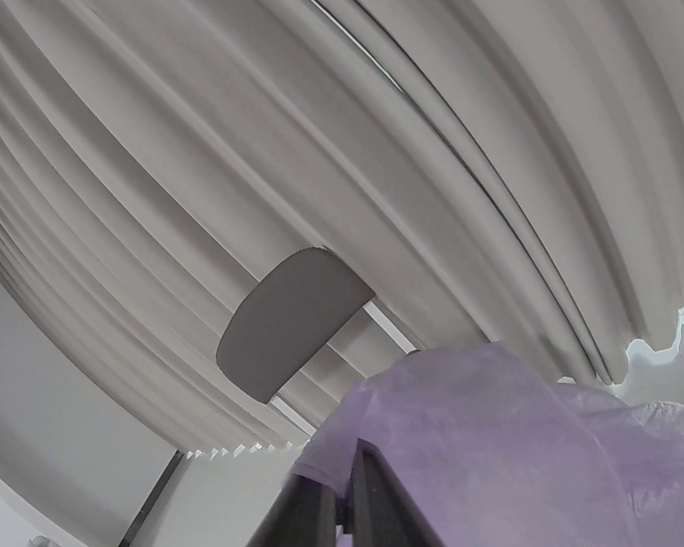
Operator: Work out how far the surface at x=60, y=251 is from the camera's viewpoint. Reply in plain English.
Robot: Along the camera's viewing axis, the surface at x=60, y=251 is 1.154 meters out.
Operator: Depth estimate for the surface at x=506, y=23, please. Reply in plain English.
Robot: The camera is separated from the surface at x=506, y=23 by 0.370 meters.
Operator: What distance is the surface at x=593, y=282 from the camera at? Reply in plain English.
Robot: The depth of the surface at x=593, y=282 is 0.561 meters.
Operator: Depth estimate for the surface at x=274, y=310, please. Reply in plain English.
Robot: As far as I can tell, the surface at x=274, y=310 is 0.718 meters from the camera.
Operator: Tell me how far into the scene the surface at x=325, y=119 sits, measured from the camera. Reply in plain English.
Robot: The camera sees the surface at x=325, y=119 at a depth of 0.557 meters.
